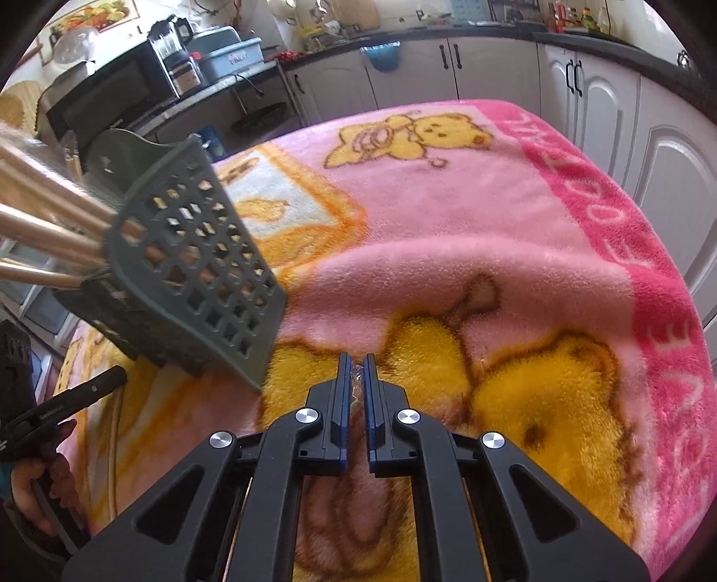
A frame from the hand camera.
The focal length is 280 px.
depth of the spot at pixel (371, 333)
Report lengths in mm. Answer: 150
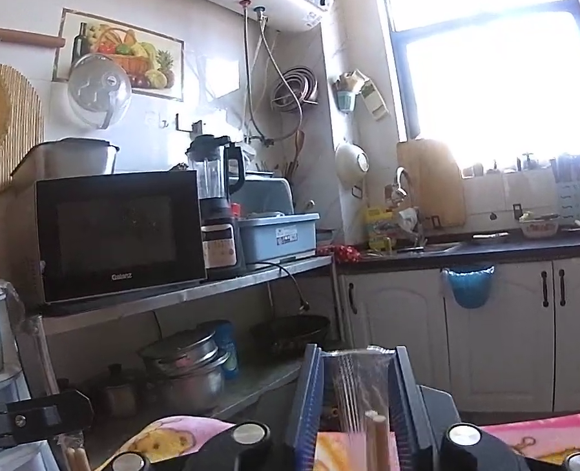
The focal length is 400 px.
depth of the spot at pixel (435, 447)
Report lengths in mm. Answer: 73
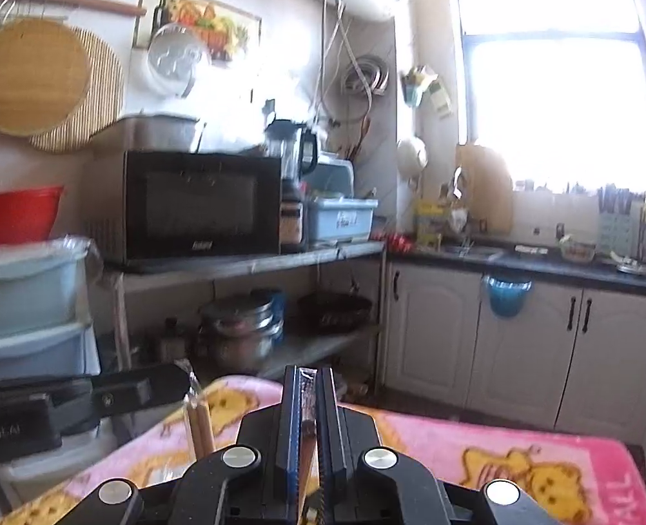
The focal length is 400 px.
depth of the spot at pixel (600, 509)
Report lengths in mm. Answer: 358
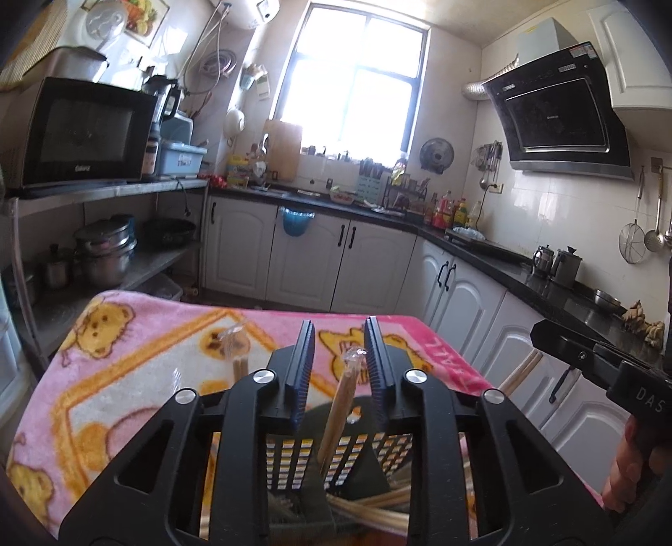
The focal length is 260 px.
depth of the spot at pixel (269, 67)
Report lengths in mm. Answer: 1562
